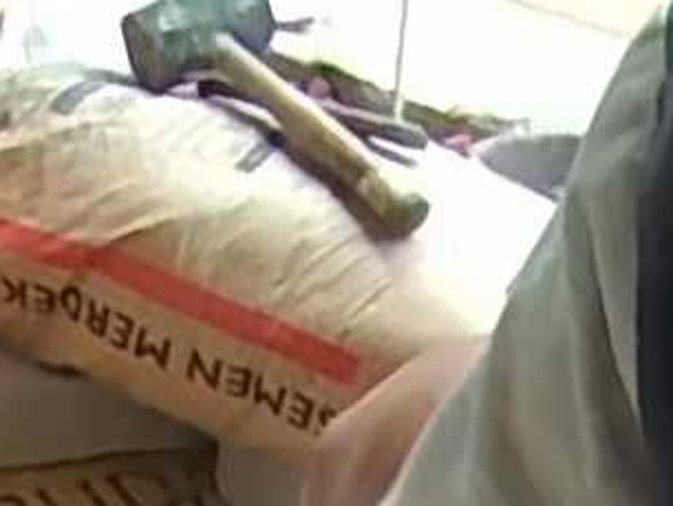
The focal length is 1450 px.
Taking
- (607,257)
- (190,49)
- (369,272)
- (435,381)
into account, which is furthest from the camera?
(190,49)

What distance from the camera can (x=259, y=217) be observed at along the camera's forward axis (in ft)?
3.139

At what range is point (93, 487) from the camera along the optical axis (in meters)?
1.069

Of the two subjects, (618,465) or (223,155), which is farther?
(223,155)

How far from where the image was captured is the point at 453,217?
3.079 ft

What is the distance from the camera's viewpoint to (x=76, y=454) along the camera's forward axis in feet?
3.536

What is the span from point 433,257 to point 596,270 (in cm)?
66.4

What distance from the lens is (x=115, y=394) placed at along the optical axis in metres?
1.061

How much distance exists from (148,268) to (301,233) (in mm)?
105

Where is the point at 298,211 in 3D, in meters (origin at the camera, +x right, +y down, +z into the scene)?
(-0.025, -0.028, 0.958)

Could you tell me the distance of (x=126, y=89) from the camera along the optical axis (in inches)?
41.11

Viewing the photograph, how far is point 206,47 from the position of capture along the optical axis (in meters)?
1.089

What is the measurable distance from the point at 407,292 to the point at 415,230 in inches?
1.61

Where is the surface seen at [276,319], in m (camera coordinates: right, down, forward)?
(-0.038, 0.043, 0.928)

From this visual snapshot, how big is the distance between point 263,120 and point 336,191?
0.117 meters

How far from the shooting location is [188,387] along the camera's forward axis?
972mm

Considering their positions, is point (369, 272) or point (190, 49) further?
point (190, 49)

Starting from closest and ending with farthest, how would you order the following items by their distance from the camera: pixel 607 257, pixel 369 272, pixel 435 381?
pixel 607 257
pixel 435 381
pixel 369 272

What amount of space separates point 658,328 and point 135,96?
2.621ft

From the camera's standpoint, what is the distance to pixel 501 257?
936mm

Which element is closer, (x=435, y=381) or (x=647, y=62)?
(x=647, y=62)

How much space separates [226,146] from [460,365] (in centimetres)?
59.4

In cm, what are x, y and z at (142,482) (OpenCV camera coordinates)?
(-14.7, 17.4, 108.8)
